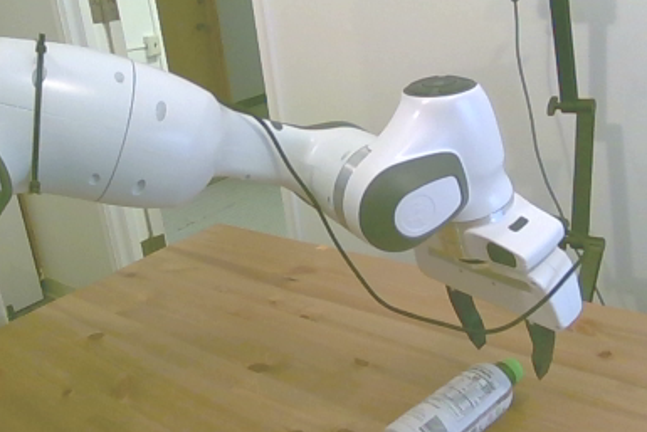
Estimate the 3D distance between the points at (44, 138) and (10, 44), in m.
0.066
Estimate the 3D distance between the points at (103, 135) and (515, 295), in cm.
43.0
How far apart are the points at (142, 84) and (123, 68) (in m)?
0.022
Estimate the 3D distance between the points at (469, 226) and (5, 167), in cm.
40.7
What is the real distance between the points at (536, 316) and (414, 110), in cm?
24.1
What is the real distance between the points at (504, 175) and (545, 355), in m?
0.205
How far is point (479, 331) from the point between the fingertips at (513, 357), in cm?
4.5
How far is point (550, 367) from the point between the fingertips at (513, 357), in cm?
4.9
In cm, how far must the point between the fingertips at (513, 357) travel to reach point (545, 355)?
6.4
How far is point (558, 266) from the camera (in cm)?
61.5
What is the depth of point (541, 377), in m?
0.704
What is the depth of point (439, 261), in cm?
73.7
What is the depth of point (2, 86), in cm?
41.5
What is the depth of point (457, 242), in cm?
64.6
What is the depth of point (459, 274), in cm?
71.8
